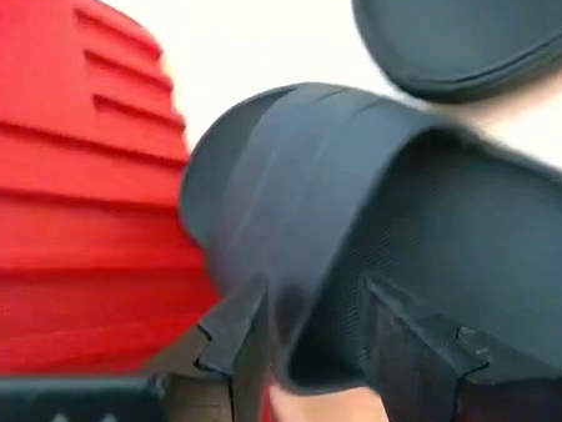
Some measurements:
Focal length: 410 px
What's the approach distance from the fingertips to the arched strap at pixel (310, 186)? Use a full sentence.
Ignoring sideways offset, the arched strap at pixel (310, 186) is ahead of the fingertips along the tool axis by 29mm.
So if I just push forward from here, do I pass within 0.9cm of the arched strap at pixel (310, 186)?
no
